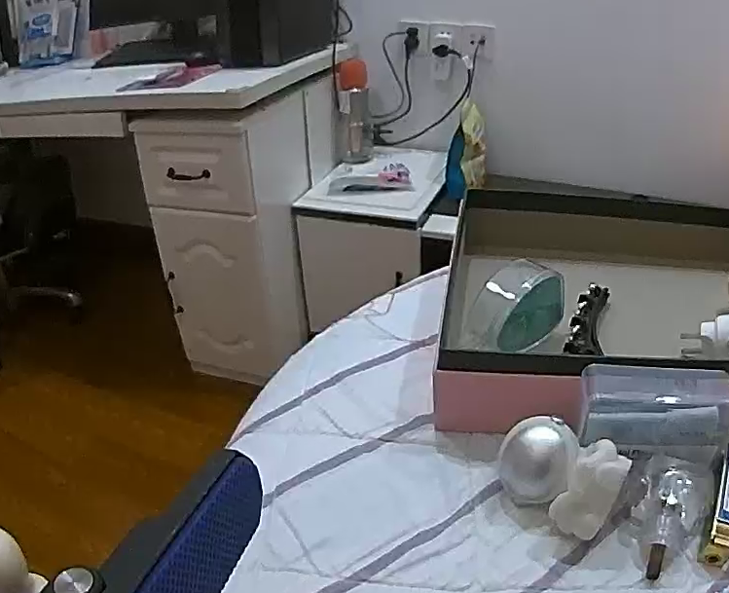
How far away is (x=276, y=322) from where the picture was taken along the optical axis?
1369 mm

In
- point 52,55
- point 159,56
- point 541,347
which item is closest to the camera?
point 541,347

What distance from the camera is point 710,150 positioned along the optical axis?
1258 mm

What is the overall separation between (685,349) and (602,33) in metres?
1.12

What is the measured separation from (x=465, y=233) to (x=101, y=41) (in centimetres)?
174.1

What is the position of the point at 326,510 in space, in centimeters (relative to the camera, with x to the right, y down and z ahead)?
(-2.4, 11.2, 30.4)

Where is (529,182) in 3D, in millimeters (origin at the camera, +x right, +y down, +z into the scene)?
(412, -289, 1455)

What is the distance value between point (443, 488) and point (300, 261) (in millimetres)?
1131

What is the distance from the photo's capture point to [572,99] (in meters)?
1.34

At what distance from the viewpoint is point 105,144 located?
1.98 meters

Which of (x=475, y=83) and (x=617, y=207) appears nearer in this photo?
(x=617, y=207)

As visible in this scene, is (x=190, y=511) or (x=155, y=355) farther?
(x=155, y=355)

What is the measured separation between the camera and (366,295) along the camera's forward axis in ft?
4.57

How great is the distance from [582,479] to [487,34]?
1314 mm

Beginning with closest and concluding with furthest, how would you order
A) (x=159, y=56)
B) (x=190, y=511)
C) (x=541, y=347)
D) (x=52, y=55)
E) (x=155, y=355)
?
(x=190, y=511) → (x=541, y=347) → (x=159, y=56) → (x=155, y=355) → (x=52, y=55)

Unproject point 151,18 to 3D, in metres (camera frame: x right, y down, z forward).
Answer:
(-0.630, -0.745, 1.474)

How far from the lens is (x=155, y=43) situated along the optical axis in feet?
5.08

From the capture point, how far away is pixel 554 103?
1363 millimetres

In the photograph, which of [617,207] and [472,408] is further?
[617,207]

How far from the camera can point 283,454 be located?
1.116ft

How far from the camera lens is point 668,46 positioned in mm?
1181

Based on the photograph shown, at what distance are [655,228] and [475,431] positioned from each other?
10.96 inches

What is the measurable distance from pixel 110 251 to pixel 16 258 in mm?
580
